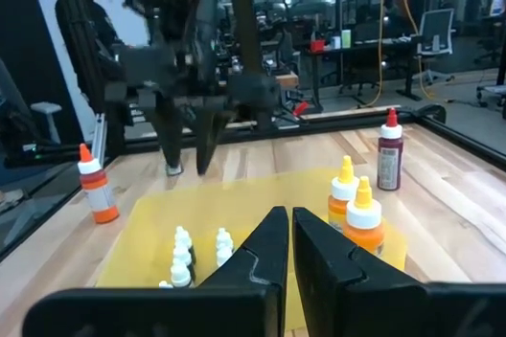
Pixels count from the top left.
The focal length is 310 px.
Operator: Actual length of the orange-tipped bottle at 92,177, please.
a. 22.1 cm b. 6.4 cm c. 11.9 cm
Robot: c
Operator: Does the orange-tipped bottle at 92,177 surpass 2 cm in width?
a. Yes b. No
Robot: a
Operator: Which one is more in the foreground, the orange-topped bottle at 363,228 or the orange-tipped bottle at 92,177?
a. the orange-tipped bottle b. the orange-topped bottle
Robot: b
Operator: Kindly provide the distance between the orange-topped bottle at 363,228 and the orange-tipped bottle at 92,177.
a. 18.1 cm b. 37.9 cm c. 8.7 cm d. 79.2 cm
Robot: b
